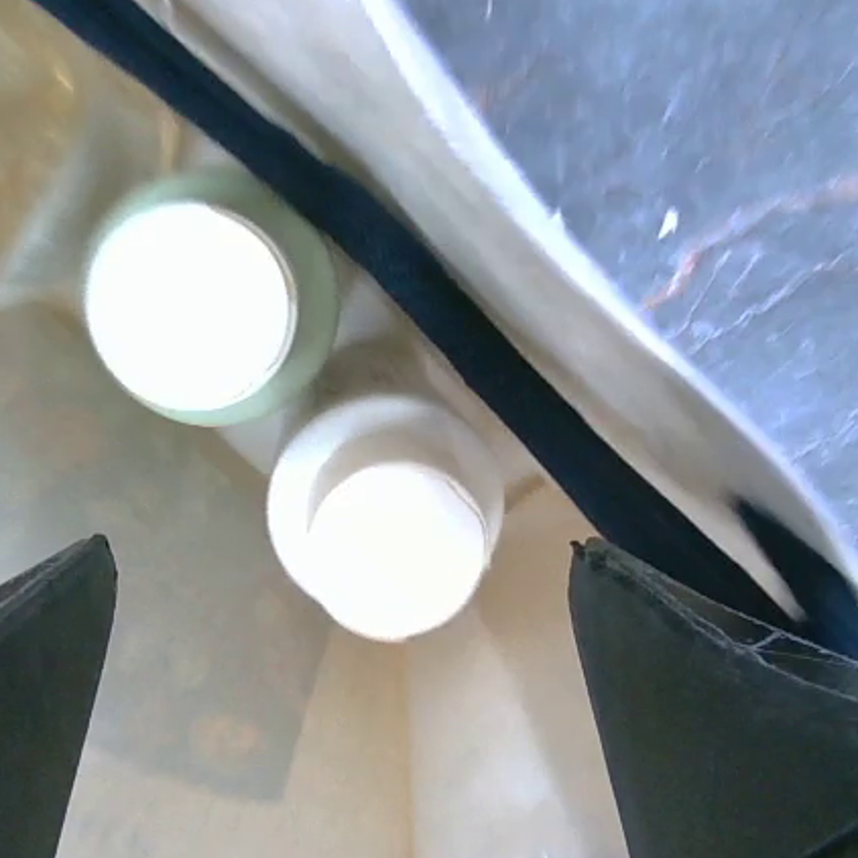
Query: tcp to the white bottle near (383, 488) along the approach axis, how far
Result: The white bottle near (383, 488): 1.5 inches.
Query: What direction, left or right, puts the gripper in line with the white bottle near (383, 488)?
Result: Right, I think.
